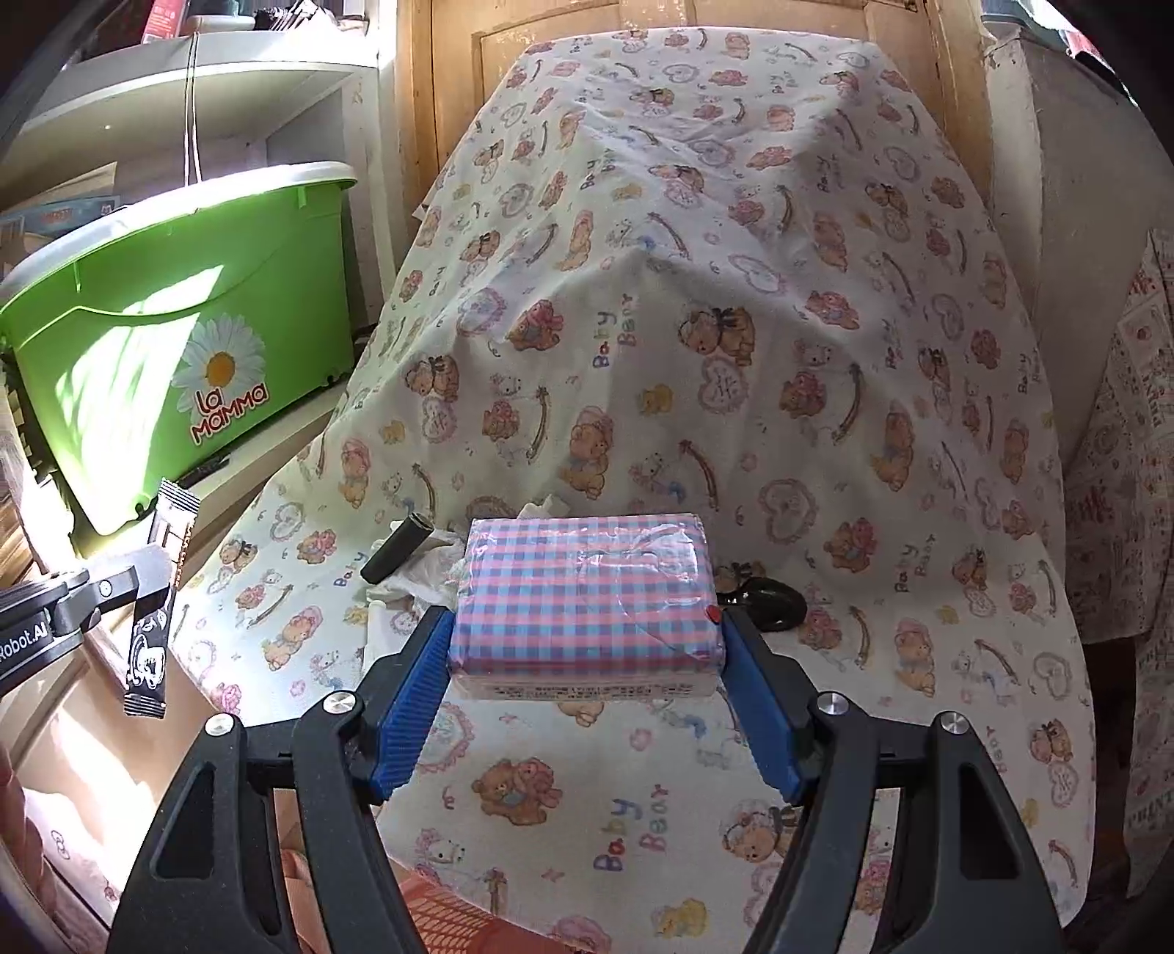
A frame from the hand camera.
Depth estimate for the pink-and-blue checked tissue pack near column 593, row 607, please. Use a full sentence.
Measured from the camera, the pink-and-blue checked tissue pack near column 593, row 607 is 0.114 m away.
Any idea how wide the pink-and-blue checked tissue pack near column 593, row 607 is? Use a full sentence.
The true width of the pink-and-blue checked tissue pack near column 593, row 607 is 0.068 m.
